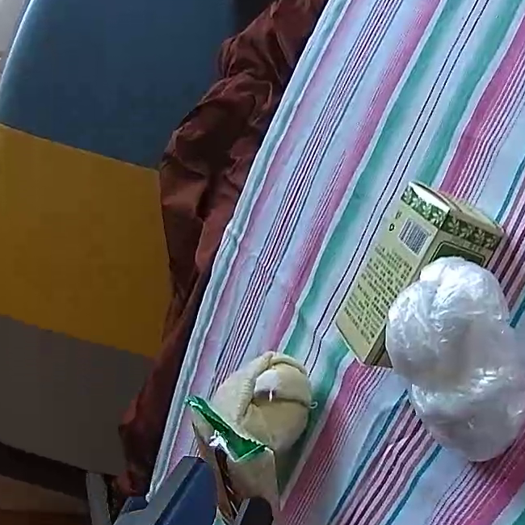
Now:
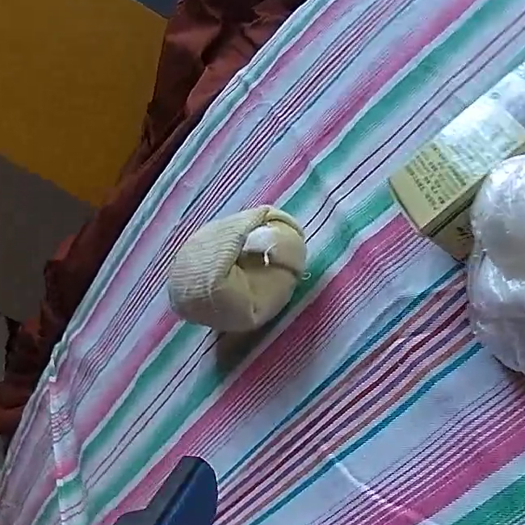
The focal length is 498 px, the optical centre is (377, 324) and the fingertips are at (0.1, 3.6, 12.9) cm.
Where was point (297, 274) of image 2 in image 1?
[305, 404]
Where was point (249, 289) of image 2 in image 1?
[265, 422]
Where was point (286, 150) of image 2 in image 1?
[277, 295]
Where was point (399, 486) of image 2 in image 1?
out of view
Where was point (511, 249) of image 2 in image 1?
[417, 371]
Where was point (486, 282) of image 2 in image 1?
[414, 398]
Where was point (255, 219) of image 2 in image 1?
[261, 364]
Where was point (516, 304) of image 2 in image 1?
[434, 414]
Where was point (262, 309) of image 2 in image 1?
[279, 438]
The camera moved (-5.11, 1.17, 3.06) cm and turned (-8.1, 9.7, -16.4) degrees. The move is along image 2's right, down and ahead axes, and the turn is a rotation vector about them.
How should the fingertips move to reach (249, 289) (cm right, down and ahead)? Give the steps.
In image 1: (265, 422)
Lens distortion: small
Corrected for the turn = (265, 422) rotated by (8.1, -9.7, 16.4) degrees = (161, 305)
Shift in x = 161 - 249 = -88 px
Pixels from centre = 161 - 377 = -216 px
Depth = (focal length · move right - pixels from centre · move ahead) / shift = (498 · (-5.11) - (-216) · 3.06) / (-88) = (-2544.78 - (-660.96)) / (-88) = -1883.82 / (-88) = 21.4 cm
Right of the camera ≈ -5.7 cm
Down from the camera ≈ -1.6 cm
Offset = (right, down, depth) - fingertips = (-5.7, -1.6, 21.4) - (0.1, 3.6, 12.9) = (-5.8, -5.2, 8.5) cm
Would closing now pinch that exact spot? no
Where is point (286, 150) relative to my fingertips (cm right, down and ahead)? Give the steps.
In image 1: (277, 295)
Lens distortion: large, but it has little effect on this depth
Corrected for the turn = (277, 295) rotated by (8.1, -9.7, 16.4) degrees = (207, 179)
Shift in x = 207 - 286 = -79 px
Pixels from centre = 207 - 377 = -170 px
Depth = (focal length · move right - pixels from centre · move ahead) / shift = (498 · (-5.11) - (-170) · 3.06) / (-79) = (-2544.78 - (-520.2)) / (-79) = -2024.58 / (-79) = 25.6 cm
Right of the camera ≈ -5.0 cm
Down from the camera ≈ -9.5 cm
Offset = (right, down, depth) - fingertips = (-5.0, -9.5, 25.6) - (0.1, 3.6, 12.9) = (-5.1, -13.1, 12.7) cm
Would closing now pinch that exact spot? no
